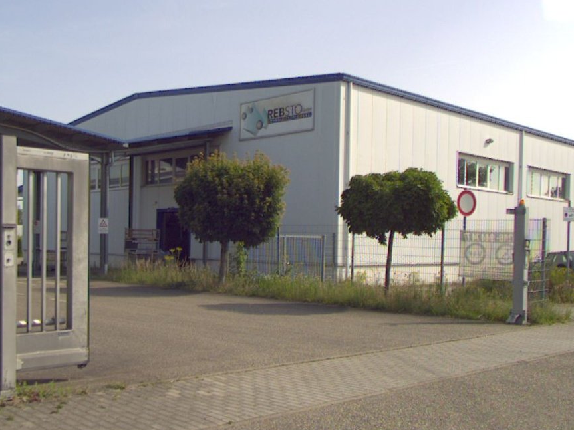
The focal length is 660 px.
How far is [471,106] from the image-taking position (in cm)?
3253

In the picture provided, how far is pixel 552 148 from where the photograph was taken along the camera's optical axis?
4022 centimetres

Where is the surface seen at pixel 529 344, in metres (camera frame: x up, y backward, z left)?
(-1.89, -10.54, -3.56)

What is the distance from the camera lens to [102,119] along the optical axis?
36381 mm

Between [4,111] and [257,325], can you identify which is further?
[4,111]

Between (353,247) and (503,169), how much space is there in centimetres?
1344

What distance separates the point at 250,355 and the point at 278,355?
42 cm

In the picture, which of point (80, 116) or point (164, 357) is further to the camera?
point (80, 116)

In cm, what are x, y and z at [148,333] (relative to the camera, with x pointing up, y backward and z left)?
(-172, -969, 209)

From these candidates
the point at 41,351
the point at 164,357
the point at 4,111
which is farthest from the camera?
the point at 4,111

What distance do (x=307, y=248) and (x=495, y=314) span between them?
1233 centimetres

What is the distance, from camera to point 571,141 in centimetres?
4216

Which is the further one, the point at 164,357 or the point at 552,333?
the point at 552,333

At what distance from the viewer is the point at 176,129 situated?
32.1 meters

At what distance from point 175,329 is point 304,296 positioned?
691cm

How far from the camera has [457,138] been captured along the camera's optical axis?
3216 centimetres

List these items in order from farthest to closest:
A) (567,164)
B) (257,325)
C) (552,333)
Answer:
(567,164)
(552,333)
(257,325)

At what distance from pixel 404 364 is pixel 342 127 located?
1801 cm

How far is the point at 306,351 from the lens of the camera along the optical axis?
8.66 metres

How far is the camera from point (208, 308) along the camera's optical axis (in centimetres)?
1408

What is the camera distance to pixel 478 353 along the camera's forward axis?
9468 millimetres

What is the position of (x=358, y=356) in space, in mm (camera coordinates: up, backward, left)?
(-1732, -8535, -871)

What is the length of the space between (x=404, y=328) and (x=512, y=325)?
232 cm
